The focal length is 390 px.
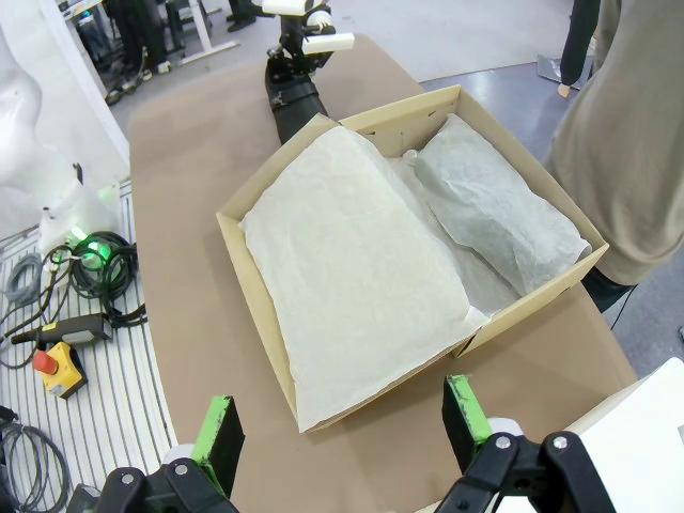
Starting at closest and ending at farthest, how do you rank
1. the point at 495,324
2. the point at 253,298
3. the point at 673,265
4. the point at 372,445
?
the point at 495,324 → the point at 372,445 → the point at 253,298 → the point at 673,265

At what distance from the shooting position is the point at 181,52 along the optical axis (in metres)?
2.619

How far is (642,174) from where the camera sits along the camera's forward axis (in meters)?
0.418

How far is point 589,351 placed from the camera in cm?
44.1

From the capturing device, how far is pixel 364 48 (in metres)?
0.812

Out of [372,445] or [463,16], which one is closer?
[372,445]

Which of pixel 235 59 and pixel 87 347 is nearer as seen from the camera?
pixel 87 347

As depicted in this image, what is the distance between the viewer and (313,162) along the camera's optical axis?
1.643ft

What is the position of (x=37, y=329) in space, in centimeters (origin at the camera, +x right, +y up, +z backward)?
(-61.8, -13.1, -60.2)

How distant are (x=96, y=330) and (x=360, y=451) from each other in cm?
52.7

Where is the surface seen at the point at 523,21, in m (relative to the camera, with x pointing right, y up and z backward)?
(1.555, 2.094, -2.604)

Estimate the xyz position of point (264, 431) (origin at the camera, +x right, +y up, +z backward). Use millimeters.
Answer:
(-94, -200, -429)

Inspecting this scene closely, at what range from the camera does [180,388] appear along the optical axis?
0.460 meters

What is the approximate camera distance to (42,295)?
2.181ft

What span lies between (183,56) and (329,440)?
3.146 m

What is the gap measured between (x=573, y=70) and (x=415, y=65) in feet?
3.397

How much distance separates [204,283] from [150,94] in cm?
256.5

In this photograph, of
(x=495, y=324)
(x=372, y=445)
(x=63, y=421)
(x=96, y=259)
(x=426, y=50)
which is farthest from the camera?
(x=426, y=50)

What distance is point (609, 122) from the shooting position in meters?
0.441

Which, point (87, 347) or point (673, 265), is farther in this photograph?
point (673, 265)

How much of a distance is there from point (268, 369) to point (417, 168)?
369mm

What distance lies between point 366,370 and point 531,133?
2.026 meters

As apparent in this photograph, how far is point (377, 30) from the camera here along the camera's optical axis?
8.201ft
